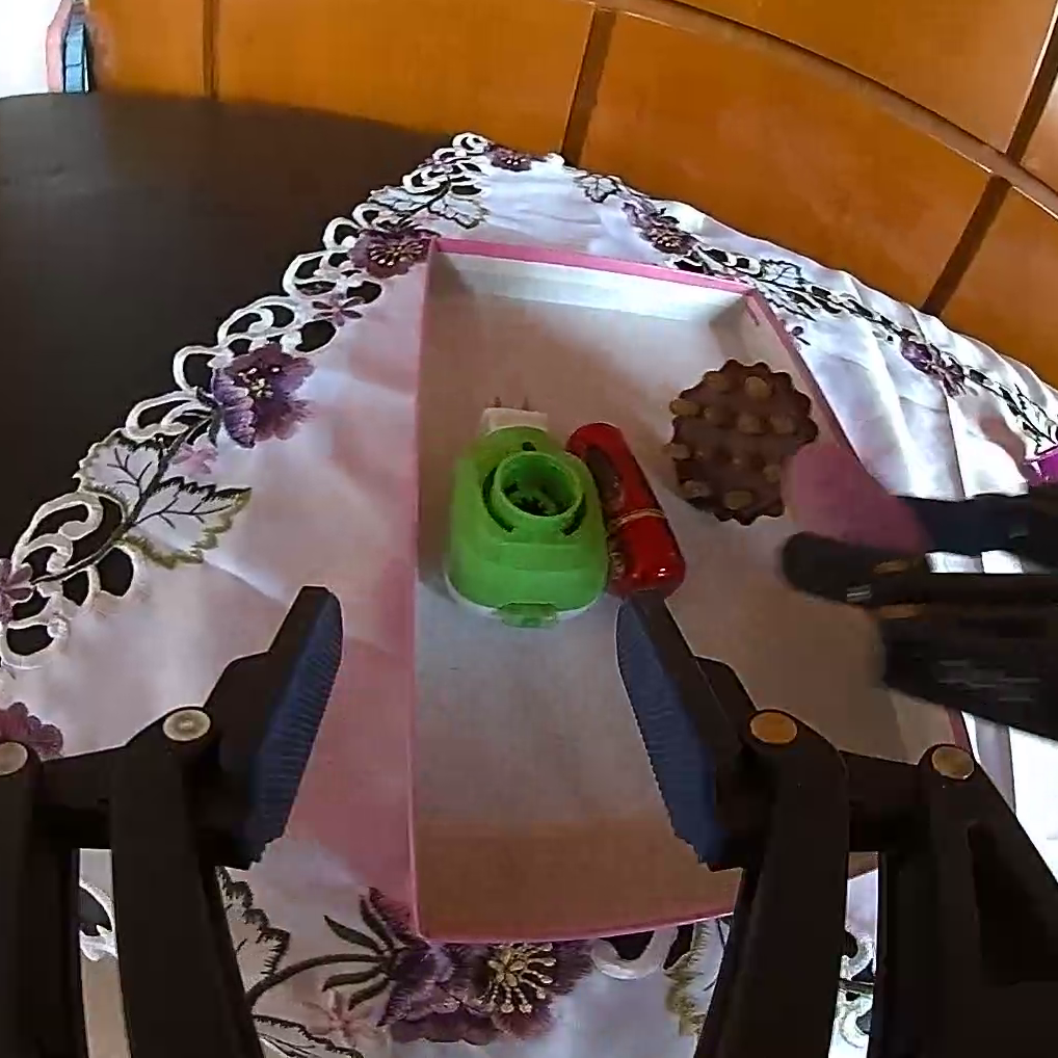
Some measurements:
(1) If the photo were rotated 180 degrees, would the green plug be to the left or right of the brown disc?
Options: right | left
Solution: right
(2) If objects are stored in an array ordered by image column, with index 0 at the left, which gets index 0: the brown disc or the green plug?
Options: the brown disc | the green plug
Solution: the green plug
